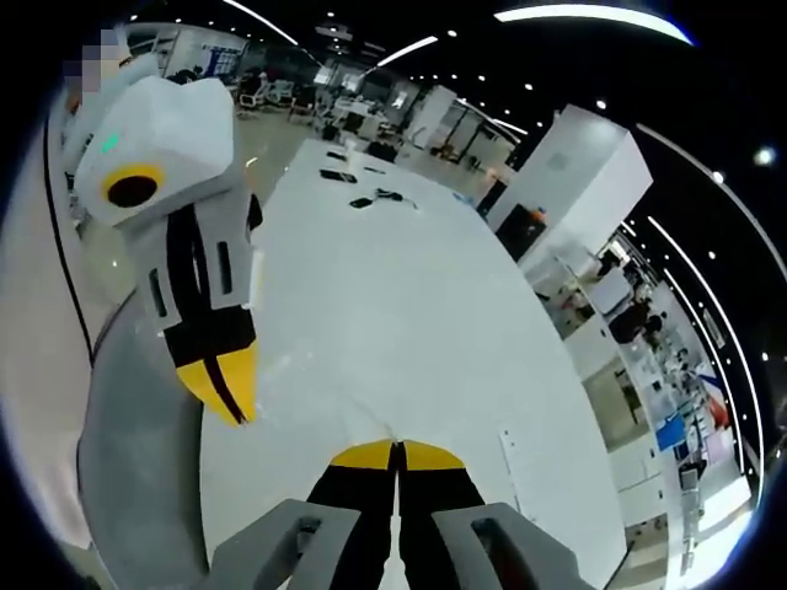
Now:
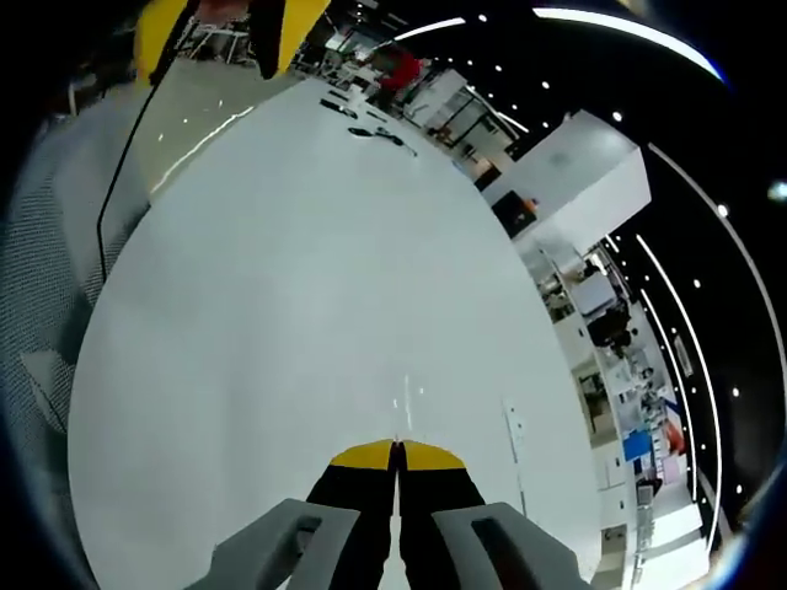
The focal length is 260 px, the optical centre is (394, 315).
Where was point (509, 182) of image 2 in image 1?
[514, 195]
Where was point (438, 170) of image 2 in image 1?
[439, 213]
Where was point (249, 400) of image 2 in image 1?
[315, 448]
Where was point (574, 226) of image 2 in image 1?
[583, 227]
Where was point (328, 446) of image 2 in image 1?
hidden
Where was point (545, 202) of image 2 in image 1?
[551, 208]
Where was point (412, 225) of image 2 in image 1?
[414, 293]
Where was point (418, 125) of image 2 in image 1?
[421, 148]
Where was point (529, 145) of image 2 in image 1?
[527, 152]
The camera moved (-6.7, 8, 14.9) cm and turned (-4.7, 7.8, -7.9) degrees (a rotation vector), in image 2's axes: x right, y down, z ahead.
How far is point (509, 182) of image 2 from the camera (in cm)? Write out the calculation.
In image 1: (514, 195)
Lens distortion: too large to triangulate
Depth ≈ 263.8 cm
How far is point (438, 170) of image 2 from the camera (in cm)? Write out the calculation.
In image 1: (439, 213)
Lens distortion: too large to triangulate
Depth ≈ 102.3 cm
